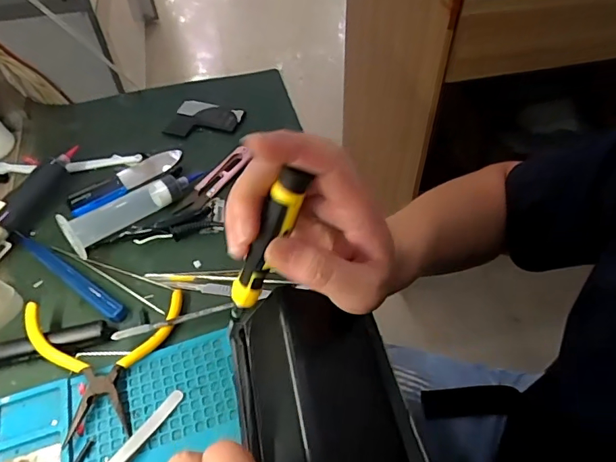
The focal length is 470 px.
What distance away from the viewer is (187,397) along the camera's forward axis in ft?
1.098

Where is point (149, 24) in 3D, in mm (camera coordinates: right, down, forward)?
(-759, -989, 2241)

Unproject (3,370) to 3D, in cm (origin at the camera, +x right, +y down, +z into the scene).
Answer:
(-23.1, 10.5, 35.4)

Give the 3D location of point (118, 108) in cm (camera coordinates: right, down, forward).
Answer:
(-22.8, -14.8, 56.3)

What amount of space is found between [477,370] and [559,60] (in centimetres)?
54.2

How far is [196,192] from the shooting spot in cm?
46.0

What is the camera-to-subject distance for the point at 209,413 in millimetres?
328

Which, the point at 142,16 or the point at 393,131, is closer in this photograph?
the point at 393,131

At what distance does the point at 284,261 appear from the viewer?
238 millimetres

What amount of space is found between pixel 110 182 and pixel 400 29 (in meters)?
0.785

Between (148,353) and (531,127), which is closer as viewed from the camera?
(148,353)

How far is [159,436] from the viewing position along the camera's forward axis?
0.318 metres

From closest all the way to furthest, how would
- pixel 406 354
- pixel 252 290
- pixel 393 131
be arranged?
pixel 252 290 → pixel 406 354 → pixel 393 131

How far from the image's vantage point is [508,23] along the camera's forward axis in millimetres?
715

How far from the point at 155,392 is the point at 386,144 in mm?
985

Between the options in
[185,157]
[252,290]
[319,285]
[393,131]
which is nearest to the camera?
[319,285]

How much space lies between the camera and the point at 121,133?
1.711ft

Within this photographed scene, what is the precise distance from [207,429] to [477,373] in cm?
41.5

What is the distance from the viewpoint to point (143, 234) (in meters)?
0.421

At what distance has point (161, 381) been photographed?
0.343 meters

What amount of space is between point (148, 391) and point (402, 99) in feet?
2.942

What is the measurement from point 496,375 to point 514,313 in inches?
27.07

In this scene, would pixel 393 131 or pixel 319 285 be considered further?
pixel 393 131
